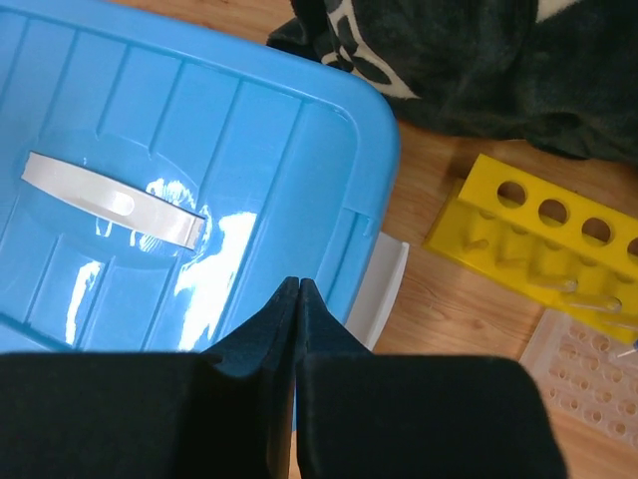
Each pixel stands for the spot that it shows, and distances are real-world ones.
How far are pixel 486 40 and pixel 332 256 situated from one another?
15.2 centimetres

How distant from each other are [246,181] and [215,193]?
0.83 inches

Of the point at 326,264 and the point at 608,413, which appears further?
the point at 608,413

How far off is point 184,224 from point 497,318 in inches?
11.70

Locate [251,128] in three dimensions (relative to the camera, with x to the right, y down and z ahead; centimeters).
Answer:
(-3.9, -6.6, 23.7)

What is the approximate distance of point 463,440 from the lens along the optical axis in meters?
0.029

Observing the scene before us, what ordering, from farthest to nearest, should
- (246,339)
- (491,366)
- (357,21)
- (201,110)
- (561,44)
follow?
1. (357,21)
2. (201,110)
3. (561,44)
4. (246,339)
5. (491,366)

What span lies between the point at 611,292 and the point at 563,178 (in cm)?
11.2

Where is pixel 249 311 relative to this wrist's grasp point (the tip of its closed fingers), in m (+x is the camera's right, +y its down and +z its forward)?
(-0.032, 0.024, 0.077)

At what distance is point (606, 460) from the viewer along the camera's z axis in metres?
0.338

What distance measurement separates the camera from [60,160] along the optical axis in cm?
26.2

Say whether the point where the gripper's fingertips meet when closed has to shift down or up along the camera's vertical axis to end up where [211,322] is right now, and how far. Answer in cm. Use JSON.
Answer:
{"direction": "down", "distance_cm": 3.1}

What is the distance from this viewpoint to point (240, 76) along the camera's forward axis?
23.9 cm

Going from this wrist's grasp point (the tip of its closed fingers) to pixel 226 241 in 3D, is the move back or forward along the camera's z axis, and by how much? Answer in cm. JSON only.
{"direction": "forward", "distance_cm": 8.5}

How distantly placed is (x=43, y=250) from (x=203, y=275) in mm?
119

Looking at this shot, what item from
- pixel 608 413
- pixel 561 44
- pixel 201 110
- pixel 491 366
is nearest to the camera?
pixel 491 366

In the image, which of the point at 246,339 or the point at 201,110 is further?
the point at 201,110

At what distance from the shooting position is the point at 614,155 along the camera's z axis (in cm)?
25.2

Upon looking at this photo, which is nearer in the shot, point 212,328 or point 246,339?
point 246,339

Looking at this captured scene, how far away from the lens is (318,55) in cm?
40.2

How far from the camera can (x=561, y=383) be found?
350 millimetres

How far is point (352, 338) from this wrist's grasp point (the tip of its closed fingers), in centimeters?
6.2

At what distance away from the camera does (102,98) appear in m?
0.260

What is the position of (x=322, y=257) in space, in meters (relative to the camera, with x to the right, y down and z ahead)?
(0.004, 0.012, 0.221)

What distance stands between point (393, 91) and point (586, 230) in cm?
19.7

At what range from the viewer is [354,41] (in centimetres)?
32.2

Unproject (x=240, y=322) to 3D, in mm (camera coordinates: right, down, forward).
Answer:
(-44, 50, 226)
